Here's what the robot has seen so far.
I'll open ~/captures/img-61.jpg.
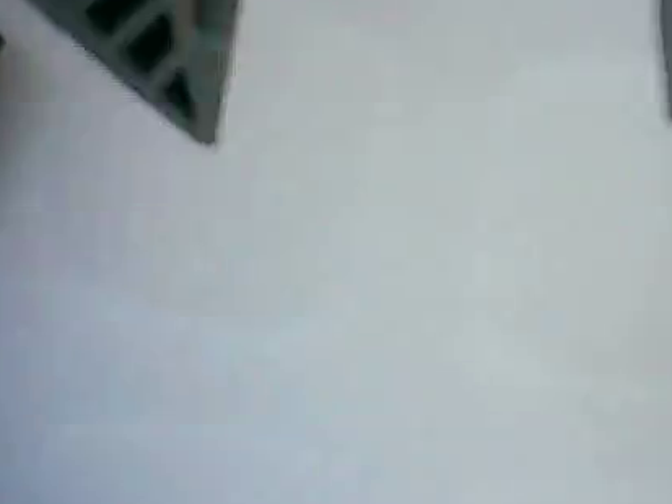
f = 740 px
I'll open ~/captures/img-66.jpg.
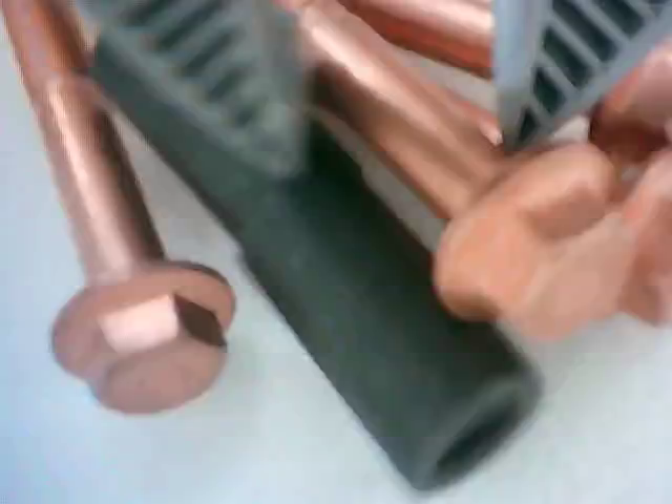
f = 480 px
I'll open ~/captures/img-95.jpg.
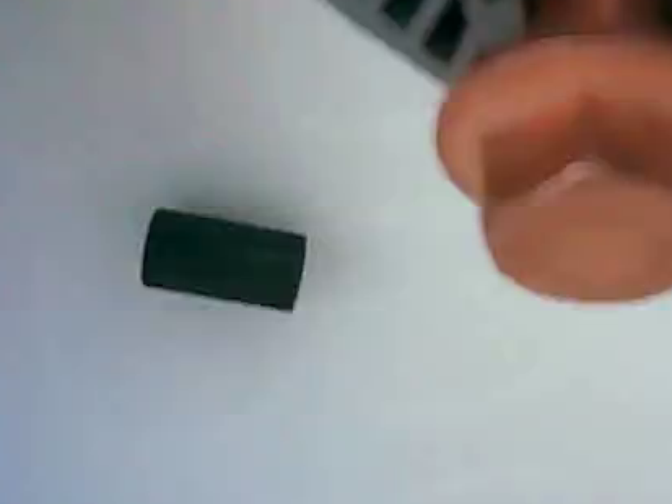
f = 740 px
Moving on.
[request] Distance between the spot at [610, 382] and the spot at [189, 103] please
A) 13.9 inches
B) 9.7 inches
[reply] B)
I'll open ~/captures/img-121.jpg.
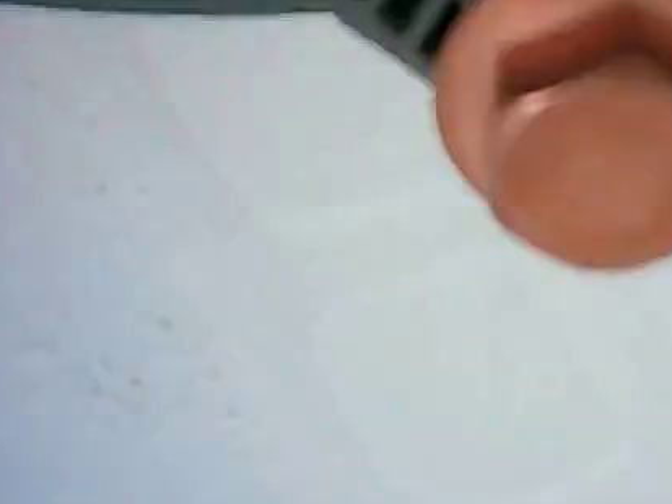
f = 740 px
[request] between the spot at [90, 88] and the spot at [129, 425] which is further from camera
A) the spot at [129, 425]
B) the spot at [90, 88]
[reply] B)
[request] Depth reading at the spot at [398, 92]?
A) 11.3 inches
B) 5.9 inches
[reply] A)
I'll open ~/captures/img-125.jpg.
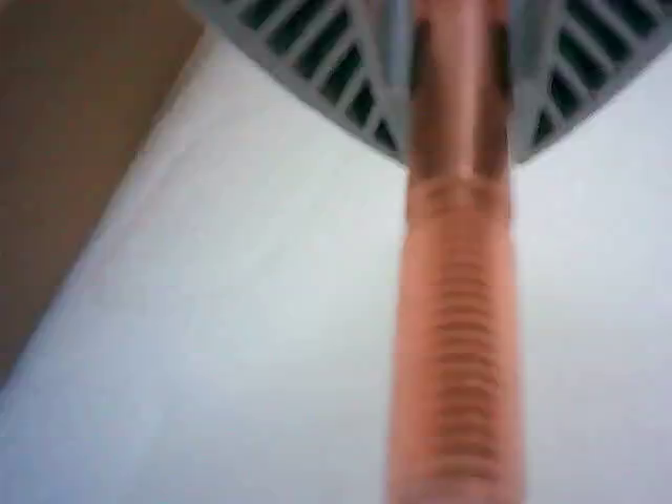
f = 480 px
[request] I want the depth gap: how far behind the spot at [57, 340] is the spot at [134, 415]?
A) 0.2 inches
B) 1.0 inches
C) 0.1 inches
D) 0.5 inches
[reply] B)
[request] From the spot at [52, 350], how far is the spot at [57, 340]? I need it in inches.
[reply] 0.2 inches
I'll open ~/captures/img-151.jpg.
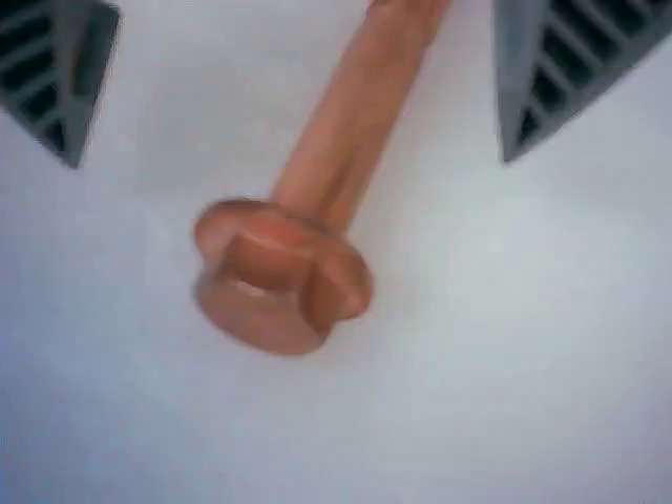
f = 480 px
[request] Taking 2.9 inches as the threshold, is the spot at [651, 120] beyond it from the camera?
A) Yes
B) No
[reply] A)
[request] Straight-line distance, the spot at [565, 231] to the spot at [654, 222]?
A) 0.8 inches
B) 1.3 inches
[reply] A)
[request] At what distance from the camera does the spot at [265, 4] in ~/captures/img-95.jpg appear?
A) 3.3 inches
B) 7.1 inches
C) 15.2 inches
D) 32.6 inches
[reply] C)
